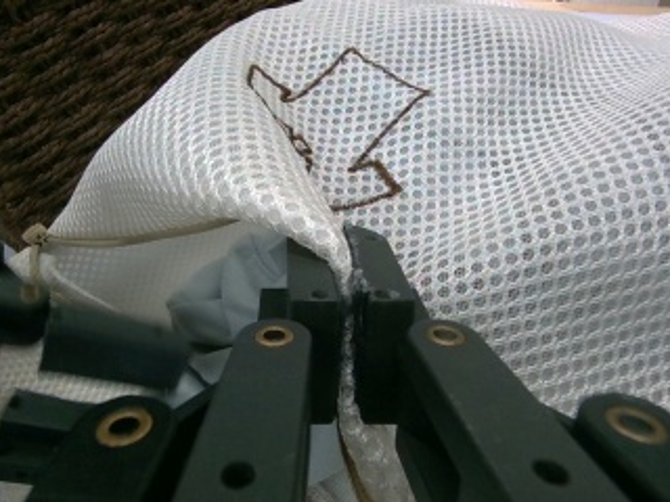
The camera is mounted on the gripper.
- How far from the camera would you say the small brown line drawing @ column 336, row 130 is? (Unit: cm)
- 16.5 centimeters
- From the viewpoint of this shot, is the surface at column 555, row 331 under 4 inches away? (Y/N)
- N
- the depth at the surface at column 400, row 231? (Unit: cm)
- 14.3 centimeters
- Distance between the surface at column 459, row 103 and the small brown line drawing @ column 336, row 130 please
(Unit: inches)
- 1.9 inches
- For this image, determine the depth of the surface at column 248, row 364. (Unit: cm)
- 6.3 centimeters
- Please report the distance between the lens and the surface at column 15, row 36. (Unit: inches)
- 7.7 inches
